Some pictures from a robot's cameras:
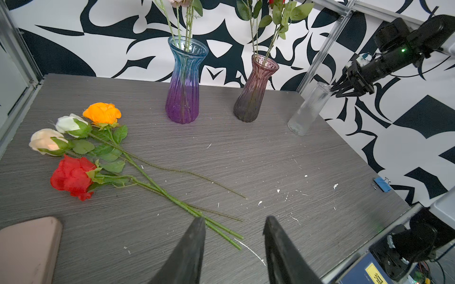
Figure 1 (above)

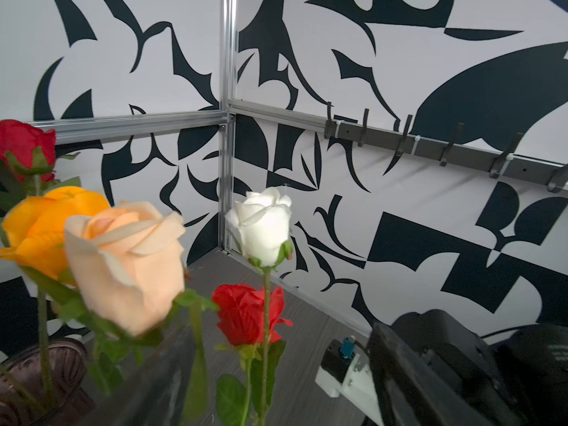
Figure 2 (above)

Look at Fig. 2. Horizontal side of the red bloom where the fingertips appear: right
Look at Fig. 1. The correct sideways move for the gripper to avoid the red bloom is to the right.
